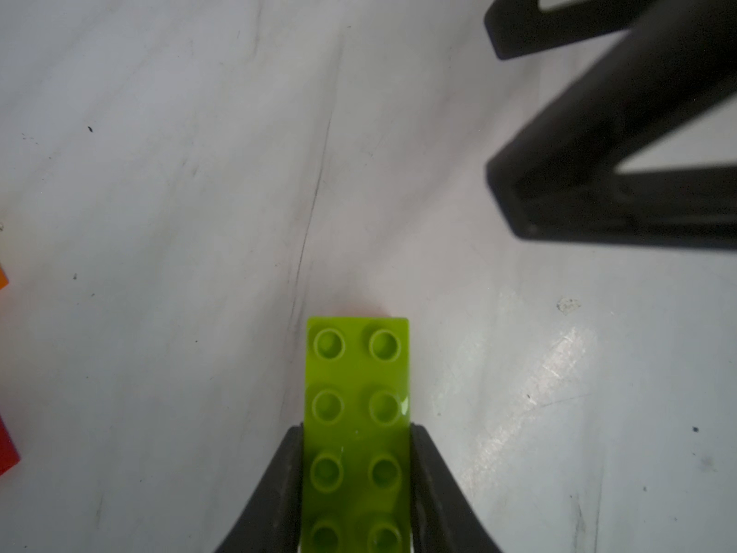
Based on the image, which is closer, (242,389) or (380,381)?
(380,381)

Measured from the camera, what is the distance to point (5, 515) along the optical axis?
0.468 feet

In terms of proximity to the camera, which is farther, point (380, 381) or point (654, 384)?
point (654, 384)

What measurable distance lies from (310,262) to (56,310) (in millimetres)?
133

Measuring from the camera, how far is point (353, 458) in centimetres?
8.2

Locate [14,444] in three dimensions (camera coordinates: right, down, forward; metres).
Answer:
(-0.173, 0.077, 0.146)

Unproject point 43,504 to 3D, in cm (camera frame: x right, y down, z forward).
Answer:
(-15.4, 10.1, 14.3)

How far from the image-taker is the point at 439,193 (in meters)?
0.159

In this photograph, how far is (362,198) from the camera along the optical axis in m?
0.159

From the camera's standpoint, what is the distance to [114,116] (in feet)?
0.547

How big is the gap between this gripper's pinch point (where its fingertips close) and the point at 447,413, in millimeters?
66

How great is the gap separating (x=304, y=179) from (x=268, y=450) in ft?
0.412

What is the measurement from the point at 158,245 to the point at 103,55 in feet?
0.376

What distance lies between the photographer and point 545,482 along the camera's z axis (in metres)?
0.144

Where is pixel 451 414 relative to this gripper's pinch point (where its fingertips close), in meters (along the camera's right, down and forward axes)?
(0.042, 0.012, 0.051)

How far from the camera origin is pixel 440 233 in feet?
0.514

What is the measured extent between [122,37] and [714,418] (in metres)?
0.356

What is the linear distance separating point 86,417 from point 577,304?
0.799 ft

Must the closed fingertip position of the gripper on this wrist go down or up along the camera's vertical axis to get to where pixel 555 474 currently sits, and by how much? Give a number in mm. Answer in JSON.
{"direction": "down", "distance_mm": 35}

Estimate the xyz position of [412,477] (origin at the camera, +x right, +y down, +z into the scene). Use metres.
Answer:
(0.012, 0.052, 0.087)

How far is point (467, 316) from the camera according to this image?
5.99 inches

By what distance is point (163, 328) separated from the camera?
0.153 meters

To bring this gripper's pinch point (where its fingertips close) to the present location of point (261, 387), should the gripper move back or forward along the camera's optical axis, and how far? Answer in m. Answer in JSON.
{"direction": "forward", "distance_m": 0.053}

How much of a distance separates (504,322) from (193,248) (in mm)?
159

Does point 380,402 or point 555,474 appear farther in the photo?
point 555,474
